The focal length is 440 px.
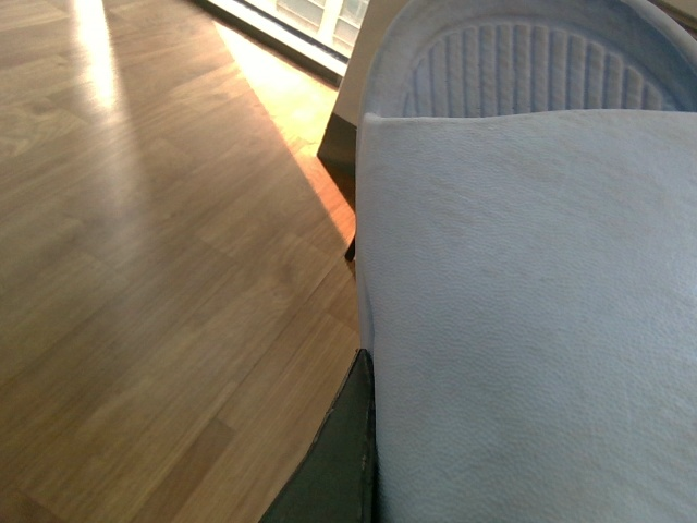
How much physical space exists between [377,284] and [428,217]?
0.016 metres

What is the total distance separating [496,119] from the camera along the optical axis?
91mm

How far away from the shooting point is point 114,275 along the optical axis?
0.685 m

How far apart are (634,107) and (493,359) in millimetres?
86

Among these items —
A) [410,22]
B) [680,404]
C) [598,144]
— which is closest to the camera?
[680,404]

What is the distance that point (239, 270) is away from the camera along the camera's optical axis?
75.5 centimetres

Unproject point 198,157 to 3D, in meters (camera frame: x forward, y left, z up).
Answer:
(0.904, 0.313, 0.229)

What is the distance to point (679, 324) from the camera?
0.216 ft

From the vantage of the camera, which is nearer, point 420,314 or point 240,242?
point 420,314

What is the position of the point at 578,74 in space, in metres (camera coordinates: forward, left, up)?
(0.112, -0.060, 0.050)

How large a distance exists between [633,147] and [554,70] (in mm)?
42

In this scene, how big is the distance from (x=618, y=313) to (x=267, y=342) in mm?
648

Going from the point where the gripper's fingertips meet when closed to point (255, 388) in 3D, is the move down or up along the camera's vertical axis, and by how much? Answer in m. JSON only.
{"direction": "down", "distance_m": 0.154}

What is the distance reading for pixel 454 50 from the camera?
0.114m

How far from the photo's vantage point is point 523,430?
0.208 ft

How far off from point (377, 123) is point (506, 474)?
0.245ft

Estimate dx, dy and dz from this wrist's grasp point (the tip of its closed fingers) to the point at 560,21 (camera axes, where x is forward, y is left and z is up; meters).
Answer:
(0.010, -0.046, 0.085)

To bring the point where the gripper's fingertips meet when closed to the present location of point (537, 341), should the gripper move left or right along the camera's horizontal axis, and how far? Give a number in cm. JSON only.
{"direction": "right", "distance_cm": 2.1}

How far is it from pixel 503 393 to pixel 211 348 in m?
0.636

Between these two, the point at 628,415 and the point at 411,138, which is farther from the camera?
the point at 411,138

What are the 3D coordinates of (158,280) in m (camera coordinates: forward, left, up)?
(0.699, 0.308, -0.022)

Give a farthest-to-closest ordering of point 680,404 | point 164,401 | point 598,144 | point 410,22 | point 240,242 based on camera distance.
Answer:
point 240,242
point 164,401
point 410,22
point 598,144
point 680,404

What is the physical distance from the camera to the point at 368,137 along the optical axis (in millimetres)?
100

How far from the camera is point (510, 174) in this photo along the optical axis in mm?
82

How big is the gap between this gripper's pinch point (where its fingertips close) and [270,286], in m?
0.671

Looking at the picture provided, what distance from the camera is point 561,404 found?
6.3 centimetres
